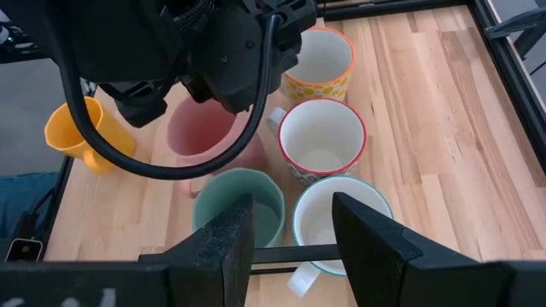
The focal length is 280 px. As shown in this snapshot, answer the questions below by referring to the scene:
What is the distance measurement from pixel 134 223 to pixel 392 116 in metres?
0.43

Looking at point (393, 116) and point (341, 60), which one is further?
point (393, 116)

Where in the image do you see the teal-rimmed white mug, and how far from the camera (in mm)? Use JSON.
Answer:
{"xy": [317, 212], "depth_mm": 247}

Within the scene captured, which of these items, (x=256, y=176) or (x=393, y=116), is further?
(x=393, y=116)

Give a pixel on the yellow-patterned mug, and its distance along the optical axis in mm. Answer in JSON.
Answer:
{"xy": [320, 63], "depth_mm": 347}

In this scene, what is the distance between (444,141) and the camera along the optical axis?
1.330 feet

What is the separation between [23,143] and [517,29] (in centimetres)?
213.7

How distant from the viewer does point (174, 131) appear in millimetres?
292

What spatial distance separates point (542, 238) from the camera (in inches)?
13.30

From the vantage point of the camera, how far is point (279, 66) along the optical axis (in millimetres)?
180

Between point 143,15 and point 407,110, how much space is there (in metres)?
0.42

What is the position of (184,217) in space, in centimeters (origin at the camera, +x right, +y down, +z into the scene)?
(-12.7, 9.4, 41.1)

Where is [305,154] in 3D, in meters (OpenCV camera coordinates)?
(0.048, 0.000, 0.370)

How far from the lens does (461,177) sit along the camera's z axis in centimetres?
38.0

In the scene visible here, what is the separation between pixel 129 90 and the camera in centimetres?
20.3

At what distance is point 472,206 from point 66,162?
0.64 metres

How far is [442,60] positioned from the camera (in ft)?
1.52

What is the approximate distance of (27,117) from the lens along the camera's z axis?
1651 mm

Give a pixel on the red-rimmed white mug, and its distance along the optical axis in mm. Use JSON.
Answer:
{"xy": [322, 141], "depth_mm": 347}

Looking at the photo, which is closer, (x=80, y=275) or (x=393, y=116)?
(x=80, y=275)
